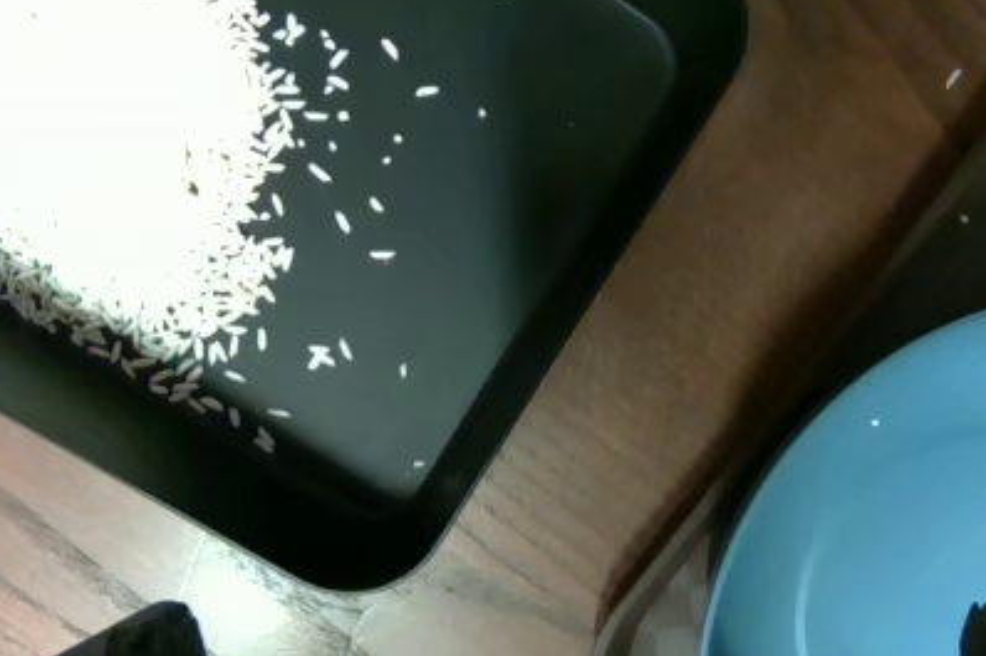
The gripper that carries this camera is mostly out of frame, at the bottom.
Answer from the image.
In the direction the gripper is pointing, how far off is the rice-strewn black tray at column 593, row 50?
17.3 centimetres.
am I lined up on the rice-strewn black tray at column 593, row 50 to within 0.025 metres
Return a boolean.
false
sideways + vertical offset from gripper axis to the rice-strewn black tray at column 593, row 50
Right: 0.4 centimetres, then up: 5.0 centimetres.
